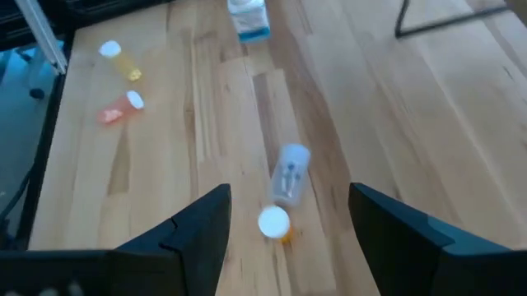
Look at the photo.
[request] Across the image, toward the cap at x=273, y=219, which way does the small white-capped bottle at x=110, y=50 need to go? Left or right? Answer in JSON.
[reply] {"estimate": "right"}
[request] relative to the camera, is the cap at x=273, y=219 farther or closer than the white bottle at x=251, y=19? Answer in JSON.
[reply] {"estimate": "closer"}
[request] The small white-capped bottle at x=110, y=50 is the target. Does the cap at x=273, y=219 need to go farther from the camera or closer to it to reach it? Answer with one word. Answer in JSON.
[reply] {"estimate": "farther"}
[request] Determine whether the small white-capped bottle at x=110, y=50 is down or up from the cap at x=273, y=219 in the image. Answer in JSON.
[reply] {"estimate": "up"}
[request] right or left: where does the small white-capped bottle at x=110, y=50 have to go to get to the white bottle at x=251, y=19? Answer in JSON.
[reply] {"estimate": "right"}
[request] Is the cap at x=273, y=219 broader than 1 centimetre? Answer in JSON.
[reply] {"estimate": true}
